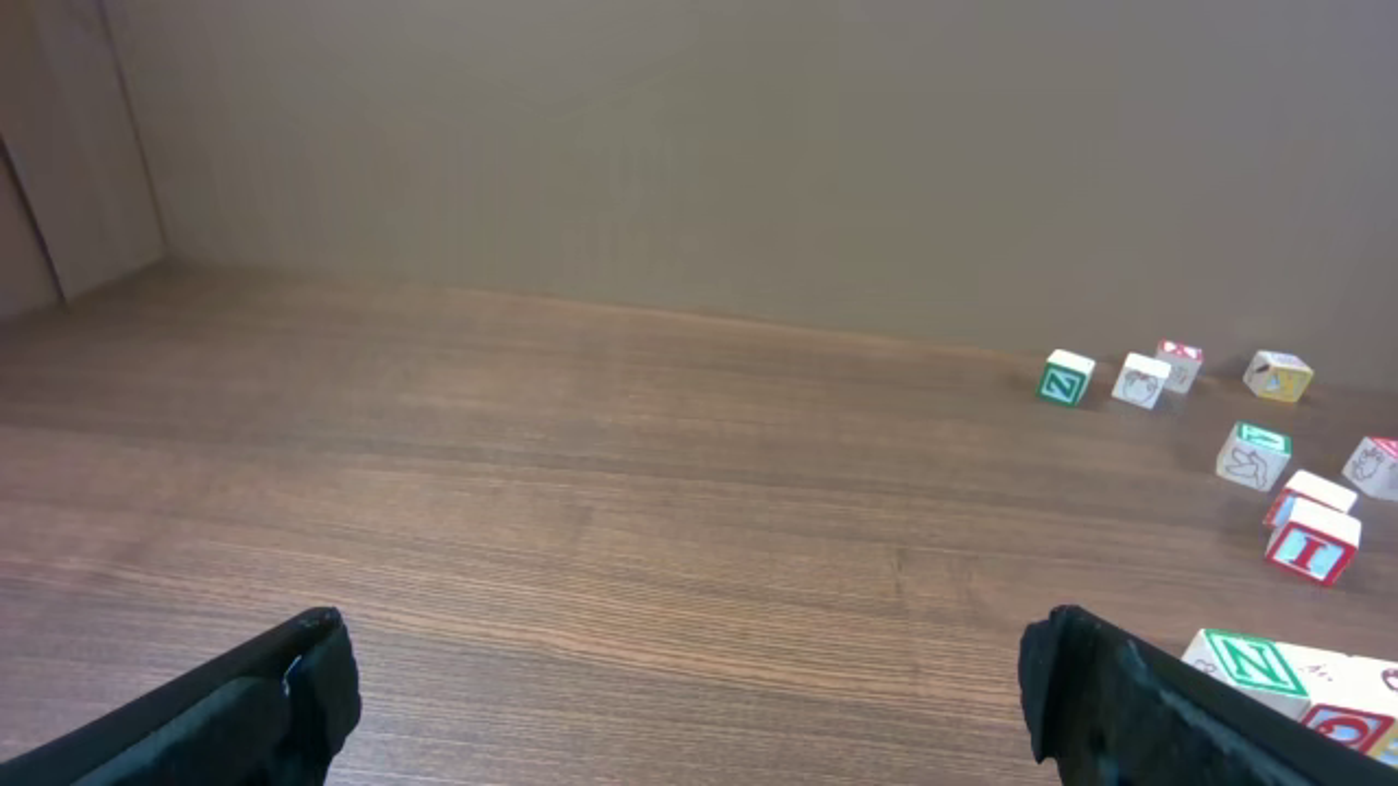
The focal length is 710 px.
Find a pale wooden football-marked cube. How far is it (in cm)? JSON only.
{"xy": [1254, 455], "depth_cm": 45.2}
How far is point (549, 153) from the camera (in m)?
0.58
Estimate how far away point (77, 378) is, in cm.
45.9
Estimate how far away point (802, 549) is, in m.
0.37
